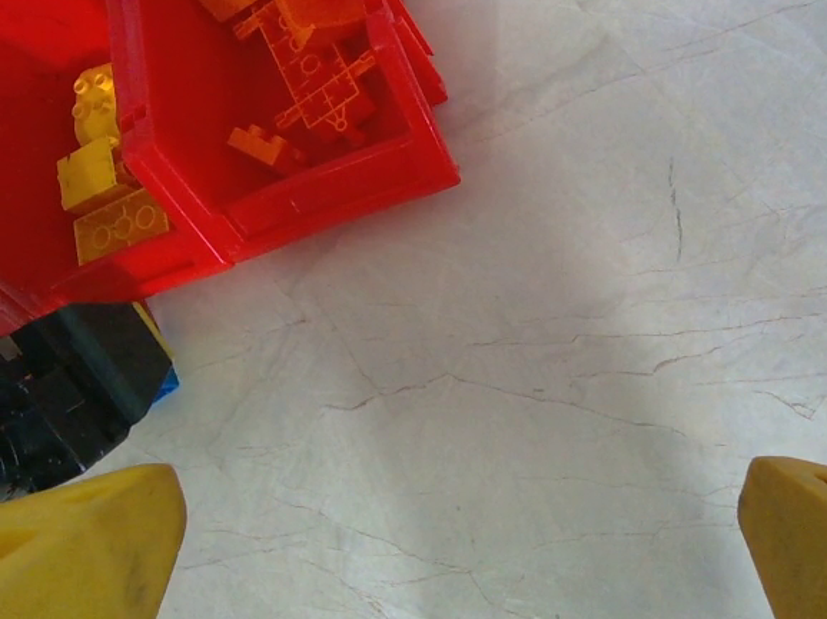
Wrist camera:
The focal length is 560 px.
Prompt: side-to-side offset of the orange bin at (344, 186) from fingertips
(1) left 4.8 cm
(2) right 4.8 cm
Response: (1)

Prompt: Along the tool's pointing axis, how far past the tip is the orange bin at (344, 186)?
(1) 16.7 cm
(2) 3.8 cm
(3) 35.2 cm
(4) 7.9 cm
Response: (1)

